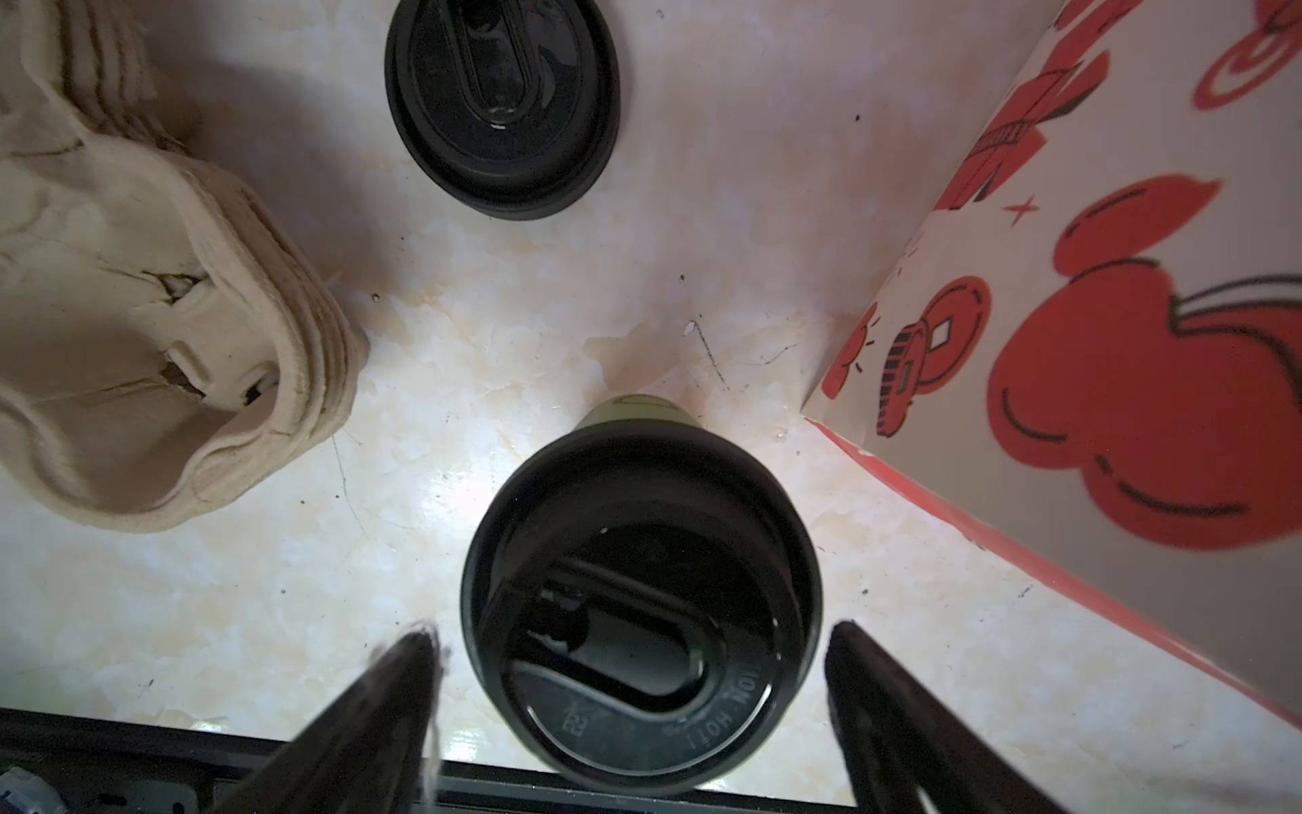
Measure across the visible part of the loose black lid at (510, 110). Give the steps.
Real span ≈ 8.7 cm
Opposite edges: (390, 110), (620, 110)
Span in pixels = 620 - 390 = 230 px
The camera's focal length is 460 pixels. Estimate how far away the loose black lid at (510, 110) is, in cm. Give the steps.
Depth = focal length × real span / span in pixels = 460 × 8.7 / 230 = 17.4 cm
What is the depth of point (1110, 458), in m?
0.08
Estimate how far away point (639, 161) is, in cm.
19.7
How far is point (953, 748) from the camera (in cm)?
6.2
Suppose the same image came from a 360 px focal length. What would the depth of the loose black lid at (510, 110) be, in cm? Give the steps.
Depth = focal length × real span / span in pixels = 360 × 8.7 / 230 = 13.6 cm
